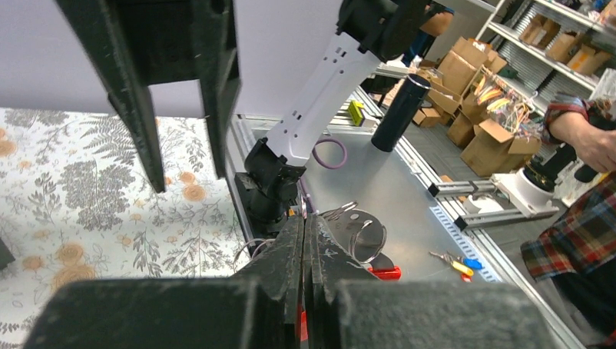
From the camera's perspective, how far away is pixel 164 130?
0.692 m

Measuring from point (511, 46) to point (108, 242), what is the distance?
4.345 m

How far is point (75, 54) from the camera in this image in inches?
23.51

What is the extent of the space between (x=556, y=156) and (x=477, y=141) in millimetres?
2088

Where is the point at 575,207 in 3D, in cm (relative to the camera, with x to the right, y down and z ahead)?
(78.3, 9.8, 93.9)

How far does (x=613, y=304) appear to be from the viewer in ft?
2.533

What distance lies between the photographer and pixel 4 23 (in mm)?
531

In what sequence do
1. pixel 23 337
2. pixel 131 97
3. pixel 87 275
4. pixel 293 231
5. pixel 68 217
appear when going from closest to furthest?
pixel 293 231, pixel 131 97, pixel 23 337, pixel 87 275, pixel 68 217

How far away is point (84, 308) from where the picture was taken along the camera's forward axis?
0.031 m

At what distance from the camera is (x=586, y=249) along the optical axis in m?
0.840

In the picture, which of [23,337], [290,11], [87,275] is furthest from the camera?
[290,11]

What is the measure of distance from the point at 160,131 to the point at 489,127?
2699 mm

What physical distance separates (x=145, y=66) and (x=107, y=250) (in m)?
0.378

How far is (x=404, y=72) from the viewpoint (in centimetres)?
143.2

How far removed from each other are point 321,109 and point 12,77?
21.74 inches

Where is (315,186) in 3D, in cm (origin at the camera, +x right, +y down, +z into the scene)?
(1.6, 2.6, 71.4)

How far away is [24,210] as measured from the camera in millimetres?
469

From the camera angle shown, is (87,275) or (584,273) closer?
(87,275)

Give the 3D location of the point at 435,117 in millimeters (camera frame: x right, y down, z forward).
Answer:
(1256, -553, 3224)

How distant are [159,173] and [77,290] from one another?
0.135 metres

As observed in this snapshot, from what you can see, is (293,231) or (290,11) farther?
(290,11)

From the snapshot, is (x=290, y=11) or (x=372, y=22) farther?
(x=290, y=11)

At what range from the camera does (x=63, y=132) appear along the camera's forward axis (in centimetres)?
59.6
